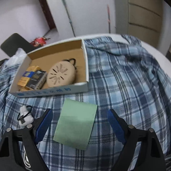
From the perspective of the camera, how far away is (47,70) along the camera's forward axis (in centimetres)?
23.5

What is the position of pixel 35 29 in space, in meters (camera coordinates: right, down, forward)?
(-1.752, -2.062, 1.978)

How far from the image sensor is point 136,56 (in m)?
0.19

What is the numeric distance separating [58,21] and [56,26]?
89 mm

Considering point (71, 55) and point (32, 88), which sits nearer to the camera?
point (32, 88)

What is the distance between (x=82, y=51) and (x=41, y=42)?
2.24 metres

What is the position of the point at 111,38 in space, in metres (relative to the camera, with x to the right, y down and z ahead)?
(0.121, -0.213, 0.312)

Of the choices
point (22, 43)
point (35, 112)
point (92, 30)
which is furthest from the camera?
point (92, 30)

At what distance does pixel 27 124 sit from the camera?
0.14m

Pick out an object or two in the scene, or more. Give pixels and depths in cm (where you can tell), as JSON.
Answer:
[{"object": "green cloth", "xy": [76, 123], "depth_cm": 14.1}, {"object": "cardboard box", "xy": [85, 62]}]

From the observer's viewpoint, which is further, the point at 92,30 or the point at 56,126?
the point at 92,30

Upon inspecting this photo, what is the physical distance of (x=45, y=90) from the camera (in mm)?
157

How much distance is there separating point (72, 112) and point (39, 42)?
93.21 inches

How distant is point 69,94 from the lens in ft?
0.61

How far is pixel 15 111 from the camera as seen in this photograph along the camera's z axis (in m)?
0.17

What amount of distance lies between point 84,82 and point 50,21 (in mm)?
4210

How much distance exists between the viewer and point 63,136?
0.13 metres

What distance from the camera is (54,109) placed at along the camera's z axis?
168 mm
